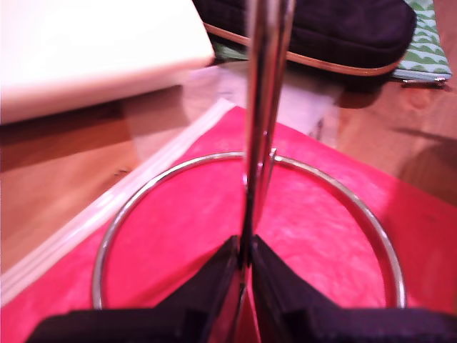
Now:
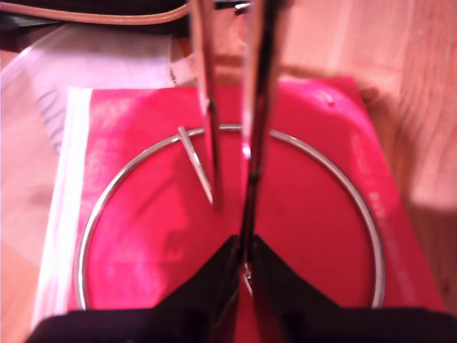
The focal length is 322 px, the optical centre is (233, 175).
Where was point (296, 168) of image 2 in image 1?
out of view
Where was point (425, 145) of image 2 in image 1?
out of view
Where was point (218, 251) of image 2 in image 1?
on the gripper
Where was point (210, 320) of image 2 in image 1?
on the gripper
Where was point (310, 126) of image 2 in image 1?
out of view
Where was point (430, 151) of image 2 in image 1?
out of view
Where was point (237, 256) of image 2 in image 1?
on the gripper
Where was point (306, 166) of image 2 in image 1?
out of view
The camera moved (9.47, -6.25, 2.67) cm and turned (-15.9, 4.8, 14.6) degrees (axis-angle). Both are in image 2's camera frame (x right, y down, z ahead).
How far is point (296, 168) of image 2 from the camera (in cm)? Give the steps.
Same point in image 1: out of view, so can't triangulate
Depth by eye ≈ 15.9 cm
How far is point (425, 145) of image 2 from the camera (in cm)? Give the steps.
Same point in image 1: out of view, so can't triangulate
Depth by eye ≈ 17.0 cm
